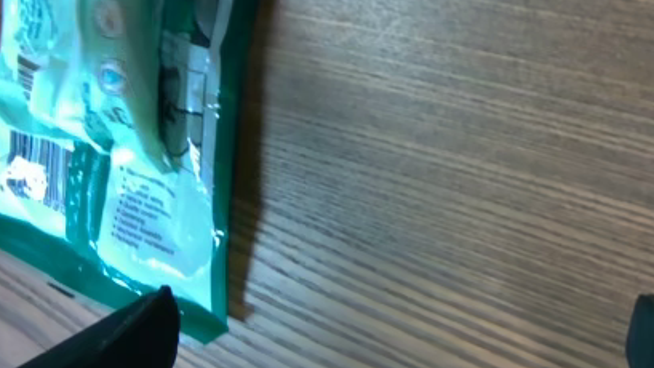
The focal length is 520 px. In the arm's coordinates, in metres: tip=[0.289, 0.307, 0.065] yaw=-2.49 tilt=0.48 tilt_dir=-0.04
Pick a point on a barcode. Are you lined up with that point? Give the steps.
Barcode: pixel (32, 148)
Where the gripper would land: (492, 211)
Offset right in the image ~ -0.202 m
Offset up in the image ~ 0.007 m
Image right, in the arm's axes = (cos(yaw), sin(yaw)) = (cos(-2.49), sin(-2.49)) = (-0.795, -0.606)
Image up, in the arm's axes = (-sin(yaw), cos(yaw)) = (0.606, -0.795)
Move = offset right * image right + offset up * image up = -0.202 * (-0.795, -0.606) + 0.007 * (0.606, -0.795) = (0.165, 0.117) m
Target = tip + move = (0.289, 0.307) + (0.165, 0.117) = (0.454, 0.424) m
Length of the move = sqrt(0.165**2 + 0.117**2) = 0.202 m
Lined up (within 0.02 m)? 0.202 >= 0.02, so no
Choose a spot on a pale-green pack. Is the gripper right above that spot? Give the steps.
Pale-green pack: pixel (107, 88)
Where the gripper would land: (492, 211)
Offset right in the image ~ -0.124 m
Offset up in the image ~ 0.037 m
Image right, in the arm's axes = (cos(yaw), sin(yaw)) = (cos(-2.49), sin(-2.49)) = (-0.795, -0.606)
Image up, in the arm's axes = (-sin(yaw), cos(yaw)) = (0.606, -0.795)
Move = offset right * image right + offset up * image up = -0.124 * (-0.795, -0.606) + 0.037 * (0.606, -0.795) = (0.121, 0.046) m
Target = tip + move = (0.289, 0.307) + (0.121, 0.046) = (0.410, 0.353) m
Length of the move = sqrt(0.121**2 + 0.046**2) = 0.129 m
Lined up (within 0.02 m)? 0.129 >= 0.02, so no
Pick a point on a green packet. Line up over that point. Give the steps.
Green packet: pixel (111, 220)
Where the gripper would land: (492, 211)
Offset right in the image ~ -0.159 m
Offset up in the image ~ -0.020 m
Image right, in the arm's axes = (cos(yaw), sin(yaw)) = (cos(-2.49), sin(-2.49)) = (-0.795, -0.606)
Image up, in the arm's axes = (-sin(yaw), cos(yaw)) = (0.606, -0.795)
Move = offset right * image right + offset up * image up = -0.159 * (-0.795, -0.606) + (-0.020) * (0.606, -0.795) = (0.114, 0.112) m
Target = tip + move = (0.289, 0.307) + (0.114, 0.112) = (0.403, 0.419) m
Length of the move = sqrt(0.114**2 + 0.112**2) = 0.160 m
Lined up before moving (within 0.02 m)? 0.160 >= 0.02, so no
